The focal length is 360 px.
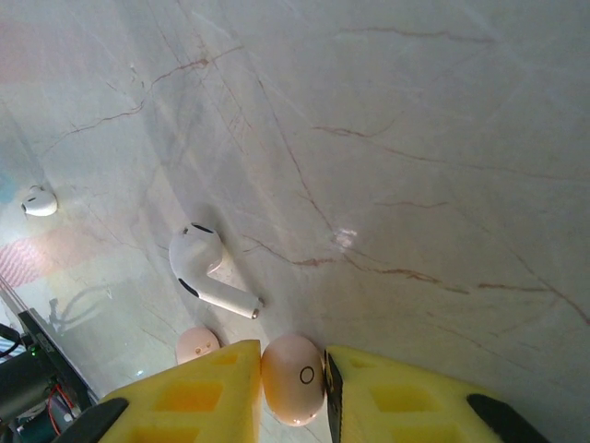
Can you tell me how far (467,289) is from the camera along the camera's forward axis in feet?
0.201

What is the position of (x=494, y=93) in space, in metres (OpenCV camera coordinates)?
(0.028, -0.018, 0.049)

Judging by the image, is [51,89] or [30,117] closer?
[51,89]

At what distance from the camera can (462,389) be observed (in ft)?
0.212

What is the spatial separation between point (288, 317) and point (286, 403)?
2.1 cm

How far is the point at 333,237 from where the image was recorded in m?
0.077

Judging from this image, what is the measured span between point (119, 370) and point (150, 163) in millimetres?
189

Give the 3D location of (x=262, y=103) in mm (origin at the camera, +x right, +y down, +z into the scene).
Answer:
(-6, -26, 78)

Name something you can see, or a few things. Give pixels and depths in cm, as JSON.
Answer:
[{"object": "bench", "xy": [415, 138], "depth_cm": 5.9}, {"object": "white earbud", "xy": [207, 268], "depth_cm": 10.3}, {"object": "pink earbud", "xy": [293, 386], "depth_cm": 8.8}]

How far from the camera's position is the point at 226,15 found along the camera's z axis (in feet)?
0.251

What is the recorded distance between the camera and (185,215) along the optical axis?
11.6cm

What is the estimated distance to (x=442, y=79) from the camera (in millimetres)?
53

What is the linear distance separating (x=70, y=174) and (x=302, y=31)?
6.19 inches

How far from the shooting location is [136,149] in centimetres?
12.3

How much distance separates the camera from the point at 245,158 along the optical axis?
88mm

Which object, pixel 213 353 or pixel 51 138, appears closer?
pixel 213 353

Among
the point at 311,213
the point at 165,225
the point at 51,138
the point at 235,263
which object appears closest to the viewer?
the point at 311,213

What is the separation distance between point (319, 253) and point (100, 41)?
0.099 metres
